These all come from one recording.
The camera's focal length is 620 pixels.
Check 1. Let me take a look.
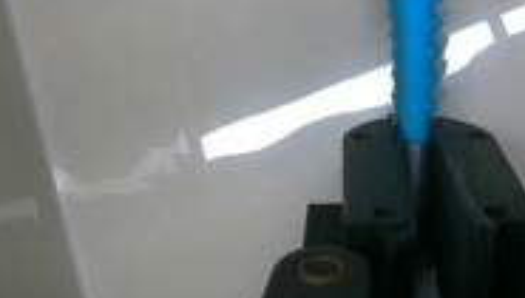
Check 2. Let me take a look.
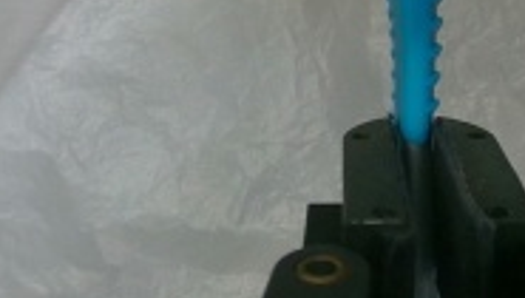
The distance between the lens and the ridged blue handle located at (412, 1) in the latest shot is 8.8 centimeters.
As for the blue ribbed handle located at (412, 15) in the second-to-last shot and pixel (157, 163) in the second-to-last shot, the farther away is pixel (157, 163) in the second-to-last shot.
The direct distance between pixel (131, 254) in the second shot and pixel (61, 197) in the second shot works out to 2.9 centimeters.
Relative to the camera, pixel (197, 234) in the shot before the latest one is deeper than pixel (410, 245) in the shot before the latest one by 5.9 centimeters.
